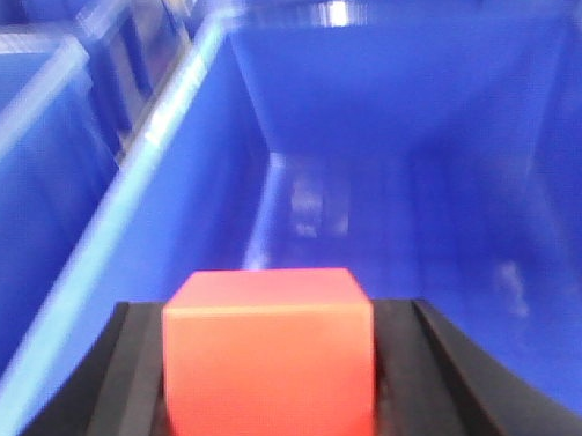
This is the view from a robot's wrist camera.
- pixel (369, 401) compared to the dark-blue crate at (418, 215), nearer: pixel (369, 401)
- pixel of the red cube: (267, 369)
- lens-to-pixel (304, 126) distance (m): 0.62
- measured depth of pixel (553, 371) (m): 0.42
